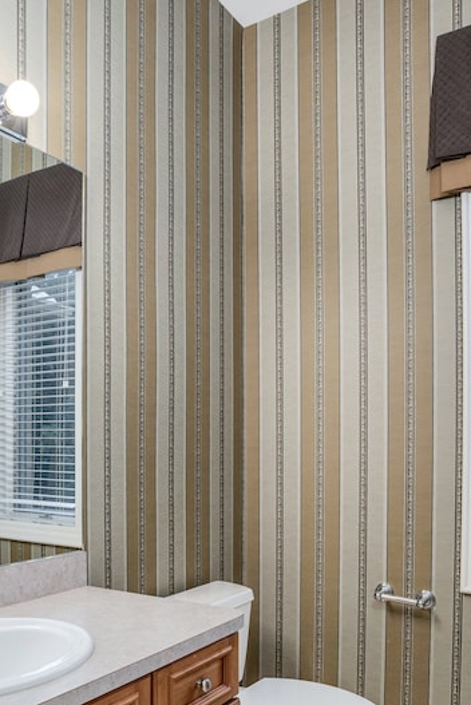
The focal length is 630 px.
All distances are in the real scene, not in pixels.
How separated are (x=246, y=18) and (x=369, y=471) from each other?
1.95 metres

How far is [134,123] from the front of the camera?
2.25 m

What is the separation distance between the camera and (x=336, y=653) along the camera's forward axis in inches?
91.8

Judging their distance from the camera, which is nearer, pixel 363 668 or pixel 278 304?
pixel 363 668

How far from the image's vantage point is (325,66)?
8.94 ft

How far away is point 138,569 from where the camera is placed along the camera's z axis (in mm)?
1992

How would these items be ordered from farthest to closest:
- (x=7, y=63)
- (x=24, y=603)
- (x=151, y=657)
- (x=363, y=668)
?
(x=363, y=668), (x=7, y=63), (x=24, y=603), (x=151, y=657)

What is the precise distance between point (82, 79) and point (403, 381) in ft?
4.77

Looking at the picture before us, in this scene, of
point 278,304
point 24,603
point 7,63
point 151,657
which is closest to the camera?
point 151,657

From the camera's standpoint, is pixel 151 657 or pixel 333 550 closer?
pixel 151 657

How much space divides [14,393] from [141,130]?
3.63 feet

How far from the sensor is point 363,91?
8.63 ft

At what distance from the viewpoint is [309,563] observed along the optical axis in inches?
96.1

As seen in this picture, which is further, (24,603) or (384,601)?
(384,601)

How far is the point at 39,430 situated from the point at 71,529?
0.31m

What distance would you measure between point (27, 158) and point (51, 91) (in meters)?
0.26

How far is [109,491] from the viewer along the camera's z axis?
1907 mm

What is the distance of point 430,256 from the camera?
2.41 metres

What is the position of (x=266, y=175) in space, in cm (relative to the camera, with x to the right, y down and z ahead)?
(12, -70, 282)

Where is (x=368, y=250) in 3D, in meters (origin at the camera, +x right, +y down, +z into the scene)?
(0.49, -0.36, 2.53)

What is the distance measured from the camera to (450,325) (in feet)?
7.69

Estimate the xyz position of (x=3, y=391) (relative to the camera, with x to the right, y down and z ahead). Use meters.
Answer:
(-0.58, 0.10, 1.56)

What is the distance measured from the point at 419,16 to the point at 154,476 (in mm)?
1877
